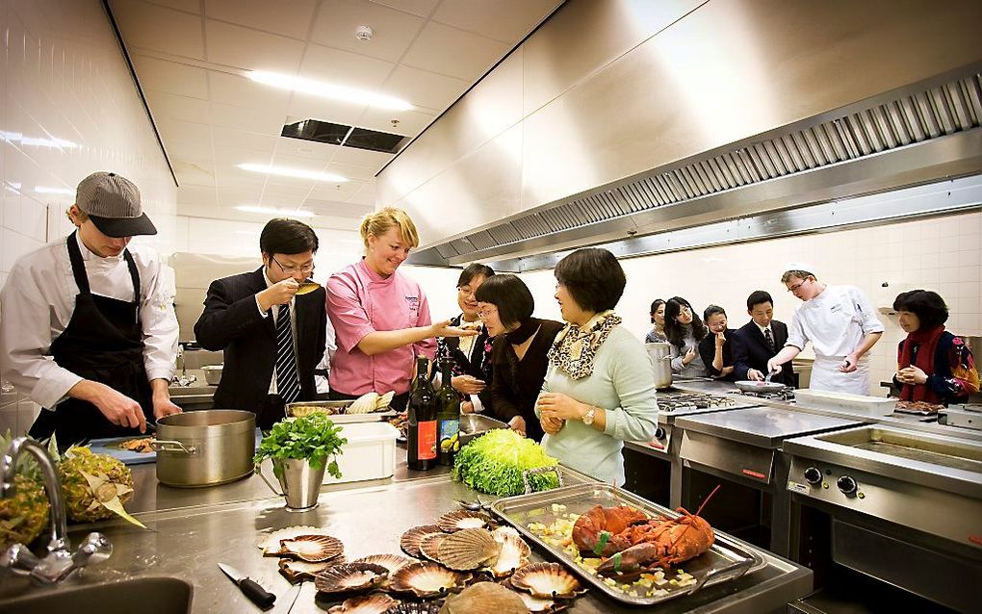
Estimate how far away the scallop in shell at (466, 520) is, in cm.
114.4
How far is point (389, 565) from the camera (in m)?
0.968
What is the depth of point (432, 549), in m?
1.018
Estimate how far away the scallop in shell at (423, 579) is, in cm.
90.3
